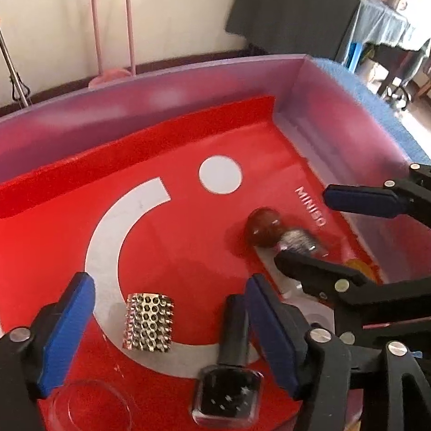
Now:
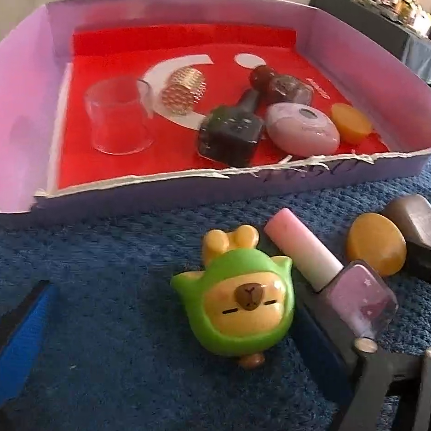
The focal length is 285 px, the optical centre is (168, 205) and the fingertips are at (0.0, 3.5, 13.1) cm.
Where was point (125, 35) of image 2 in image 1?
[37, 182]
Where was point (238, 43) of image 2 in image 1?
[198, 139]
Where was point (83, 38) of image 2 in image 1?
out of view
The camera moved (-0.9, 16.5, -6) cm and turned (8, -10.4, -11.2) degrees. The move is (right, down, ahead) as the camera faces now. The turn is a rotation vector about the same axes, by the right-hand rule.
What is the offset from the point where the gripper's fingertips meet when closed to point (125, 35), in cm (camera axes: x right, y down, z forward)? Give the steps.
Same point in image 1: (37, 182)
Lens distortion: too large to triangulate
Estimated depth ≈ 24.4 cm
Right of the camera ≈ -4.3 cm
Down from the camera ≈ -16.9 cm
Offset = (right, down, depth) − fingertips = (-4.3, -16.9, 24.4) − (0.0, 3.5, 13.1) = (-4.3, -20.4, 11.3) cm
Would closing now pinch that exact spot? no
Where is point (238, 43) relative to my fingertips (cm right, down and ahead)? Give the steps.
Same point in image 1: (198, 139)
Lens distortion: too large to triangulate
Estimated depth ≈ 27.1 cm
Right of the camera ≈ 7.7 cm
Down from the camera ≈ -17.9 cm
Offset = (right, down, depth) − fingertips = (7.7, -17.9, 27.1) − (0.0, 3.5, 13.1) = (7.7, -21.4, 14.0) cm
Would closing now pinch that exact spot? no
